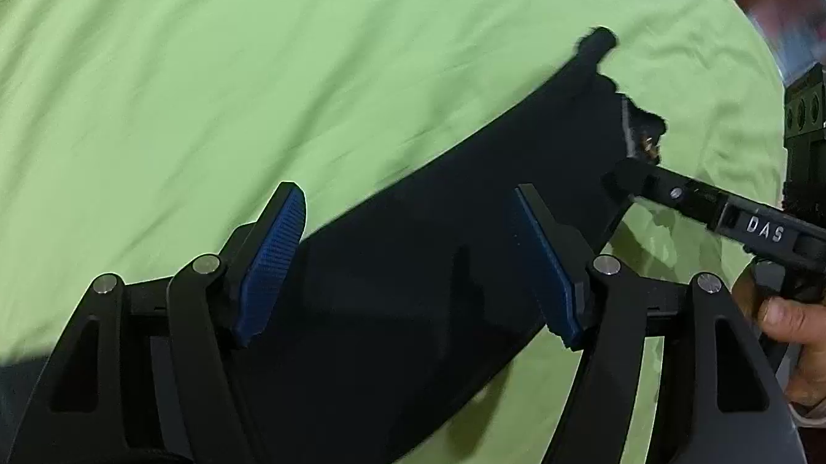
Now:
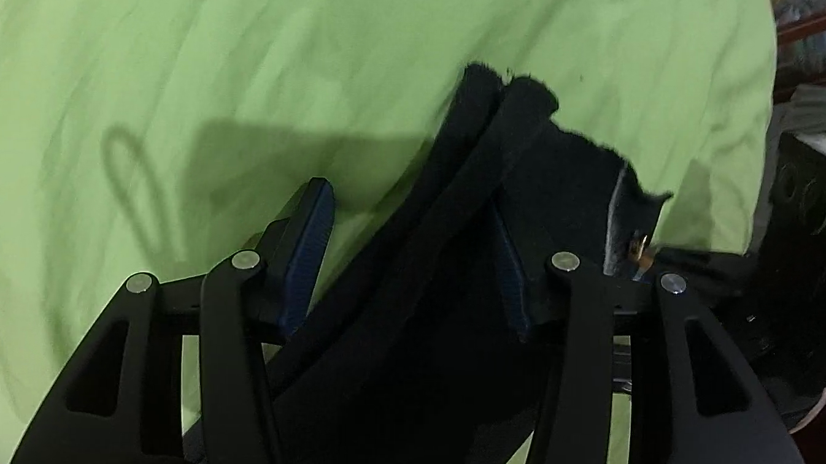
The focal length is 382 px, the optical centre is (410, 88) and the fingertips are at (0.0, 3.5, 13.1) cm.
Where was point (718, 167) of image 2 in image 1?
[725, 184]
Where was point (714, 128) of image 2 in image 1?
[719, 154]
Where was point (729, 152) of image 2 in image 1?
[735, 180]
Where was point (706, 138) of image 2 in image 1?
[713, 158]
